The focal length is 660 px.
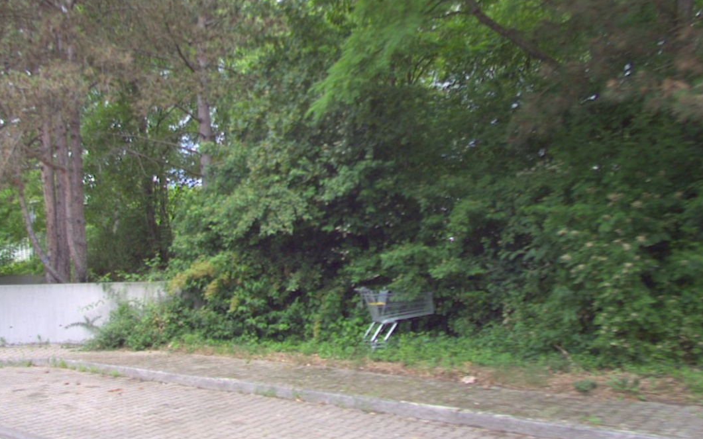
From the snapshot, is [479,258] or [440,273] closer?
[440,273]

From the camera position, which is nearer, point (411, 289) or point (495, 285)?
point (495, 285)

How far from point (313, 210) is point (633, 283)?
14.8 feet

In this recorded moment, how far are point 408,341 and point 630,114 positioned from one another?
421cm

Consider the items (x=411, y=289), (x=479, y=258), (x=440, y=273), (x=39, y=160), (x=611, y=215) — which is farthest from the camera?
(x=39, y=160)

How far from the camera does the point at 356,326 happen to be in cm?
1009

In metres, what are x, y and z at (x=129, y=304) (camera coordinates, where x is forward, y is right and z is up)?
(11.62, -4.06, -1.51)

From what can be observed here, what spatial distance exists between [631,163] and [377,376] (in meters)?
3.66

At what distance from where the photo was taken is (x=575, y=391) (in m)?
6.95

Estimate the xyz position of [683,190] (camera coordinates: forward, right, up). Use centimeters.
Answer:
(785, 362, 29)

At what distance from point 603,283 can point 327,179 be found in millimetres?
3890

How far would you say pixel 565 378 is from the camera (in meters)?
7.28

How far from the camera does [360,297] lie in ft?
34.9

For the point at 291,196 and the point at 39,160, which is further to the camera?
the point at 39,160

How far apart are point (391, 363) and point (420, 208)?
3132 mm

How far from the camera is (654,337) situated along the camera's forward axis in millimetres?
7544

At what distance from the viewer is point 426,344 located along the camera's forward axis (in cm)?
925

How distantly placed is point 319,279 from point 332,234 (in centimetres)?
74

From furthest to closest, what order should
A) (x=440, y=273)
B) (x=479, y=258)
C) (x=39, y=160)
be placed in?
1. (x=39, y=160)
2. (x=479, y=258)
3. (x=440, y=273)

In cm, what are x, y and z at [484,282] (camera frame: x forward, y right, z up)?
(940, 180, -85)

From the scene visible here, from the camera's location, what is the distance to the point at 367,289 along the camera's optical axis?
367 inches

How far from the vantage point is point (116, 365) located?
9.19 metres

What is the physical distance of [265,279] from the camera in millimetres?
10961
